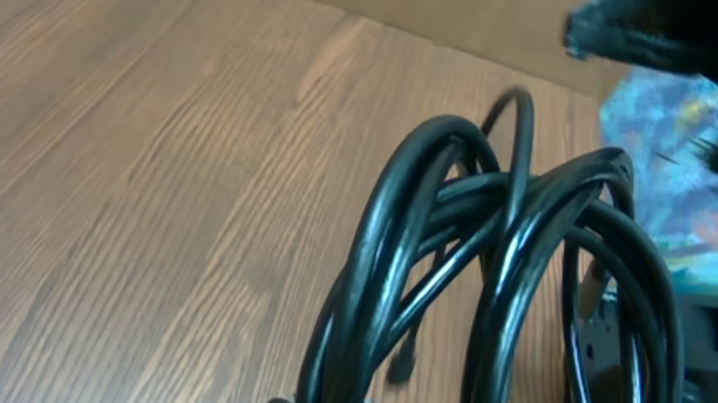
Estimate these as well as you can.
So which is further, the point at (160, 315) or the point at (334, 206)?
The point at (334, 206).
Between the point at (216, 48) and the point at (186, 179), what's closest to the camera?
The point at (186, 179).
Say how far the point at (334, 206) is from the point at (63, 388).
0.319 meters.
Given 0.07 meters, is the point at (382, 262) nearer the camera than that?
No.
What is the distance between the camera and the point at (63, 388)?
0.405 meters.
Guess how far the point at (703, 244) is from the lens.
1.049 meters.
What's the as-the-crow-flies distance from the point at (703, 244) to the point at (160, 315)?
1.015 meters.
